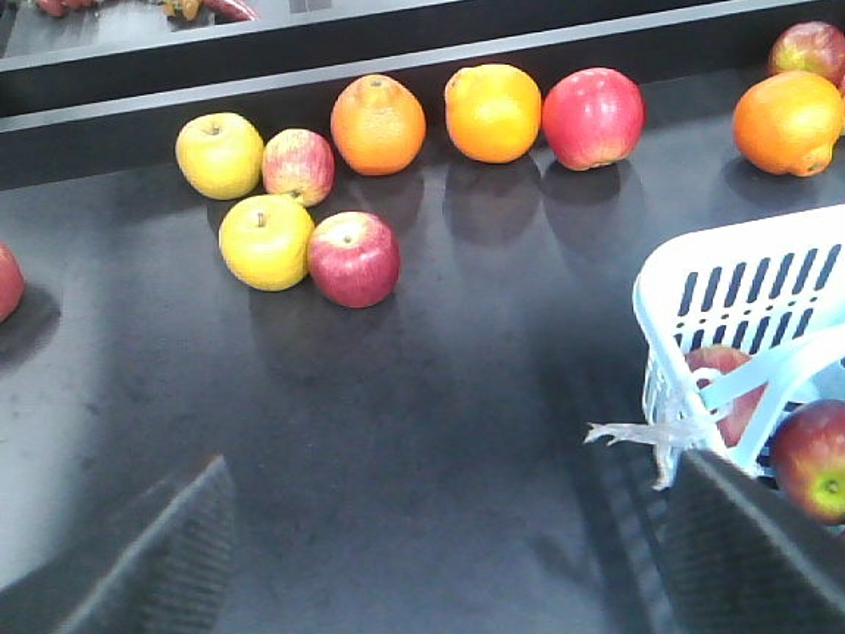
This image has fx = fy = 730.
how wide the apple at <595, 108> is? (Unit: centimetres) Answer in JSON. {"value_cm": 9.2}
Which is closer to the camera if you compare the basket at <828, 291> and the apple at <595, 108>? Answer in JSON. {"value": "basket"}
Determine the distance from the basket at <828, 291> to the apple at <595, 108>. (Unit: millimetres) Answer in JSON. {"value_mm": 258}
